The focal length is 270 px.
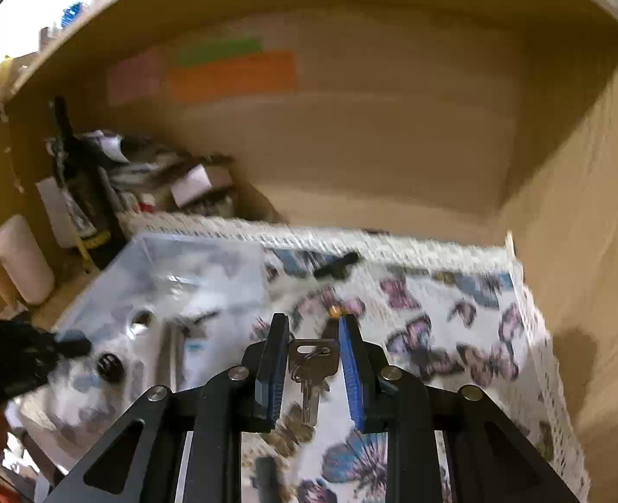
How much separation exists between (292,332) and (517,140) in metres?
0.383

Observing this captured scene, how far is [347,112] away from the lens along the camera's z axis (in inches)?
12.67

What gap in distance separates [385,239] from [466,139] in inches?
7.26

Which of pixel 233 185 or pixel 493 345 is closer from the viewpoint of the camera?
pixel 493 345

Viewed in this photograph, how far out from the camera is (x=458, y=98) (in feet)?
0.877

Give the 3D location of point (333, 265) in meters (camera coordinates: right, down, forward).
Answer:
(0.029, 0.016, 0.317)

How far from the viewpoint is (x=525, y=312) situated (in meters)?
0.225

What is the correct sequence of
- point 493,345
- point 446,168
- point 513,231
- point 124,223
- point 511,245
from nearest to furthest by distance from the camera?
point 493,345 → point 511,245 → point 513,231 → point 446,168 → point 124,223

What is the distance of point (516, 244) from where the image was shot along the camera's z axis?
27.0cm

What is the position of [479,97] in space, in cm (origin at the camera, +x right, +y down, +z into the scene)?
(22.2, -20.4, 25.6)

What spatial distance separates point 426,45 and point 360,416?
1.227 ft

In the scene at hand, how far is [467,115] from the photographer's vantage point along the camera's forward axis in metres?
0.276

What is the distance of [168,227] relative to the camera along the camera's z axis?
359mm

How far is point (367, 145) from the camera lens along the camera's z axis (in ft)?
1.128

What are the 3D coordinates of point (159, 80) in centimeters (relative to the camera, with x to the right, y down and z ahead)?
(-24.9, -28.6, 32.7)

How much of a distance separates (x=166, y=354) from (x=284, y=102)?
339 millimetres

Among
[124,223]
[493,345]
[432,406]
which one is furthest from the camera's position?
[124,223]

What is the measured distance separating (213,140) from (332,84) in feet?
0.672

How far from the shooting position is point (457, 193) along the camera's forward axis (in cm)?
34.6

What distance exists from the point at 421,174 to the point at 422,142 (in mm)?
48

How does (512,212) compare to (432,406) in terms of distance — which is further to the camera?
(512,212)

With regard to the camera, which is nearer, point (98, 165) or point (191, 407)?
point (191, 407)

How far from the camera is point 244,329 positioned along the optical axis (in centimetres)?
25.8
